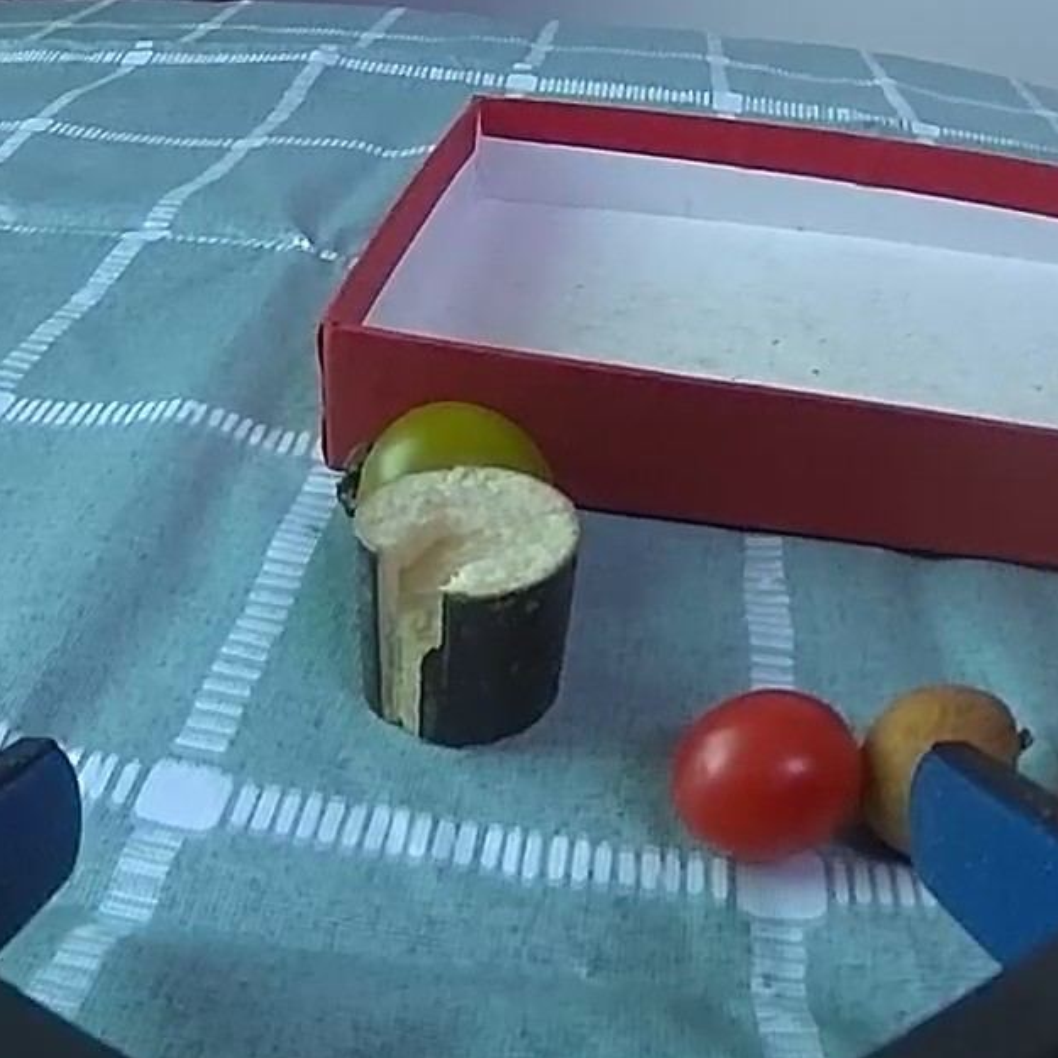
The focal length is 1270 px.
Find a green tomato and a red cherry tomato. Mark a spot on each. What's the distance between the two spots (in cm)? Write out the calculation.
Green tomato: pixel (432, 437), depth ≈ 22.3 cm
Red cherry tomato: pixel (771, 765), depth ≈ 17.4 cm
Offset in the image plane ≈ 6.9 cm
Depth offset = 22.3 - 17.4 = 4.9 cm
Total distance = √(offset in the image plane² + depth offset²) = √(6.9² + 4.9²) = 8.5 cm
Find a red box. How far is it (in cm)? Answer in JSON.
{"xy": [733, 322], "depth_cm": 33.9}
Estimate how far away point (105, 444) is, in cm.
26.7
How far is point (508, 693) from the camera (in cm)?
19.4
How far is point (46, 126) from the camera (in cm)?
46.8
